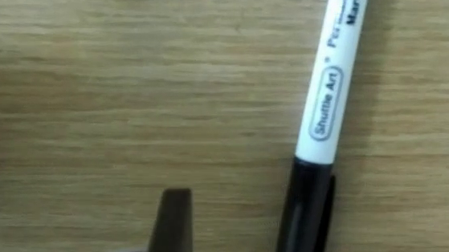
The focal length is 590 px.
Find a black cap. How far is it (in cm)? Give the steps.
Position in the image: (312, 179)
Opposite edges: (279, 232), (325, 241)
Size in the image = √((325 - 279)² + (241 - 232)²) = 47 px
Physical size ≈ 1.6 cm
Depth = focal length · physical size / size in the image = 590 · 1.6 / 47 = 20.1 cm
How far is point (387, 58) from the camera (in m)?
0.19
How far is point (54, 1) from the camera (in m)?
0.18
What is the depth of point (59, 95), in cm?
18.6
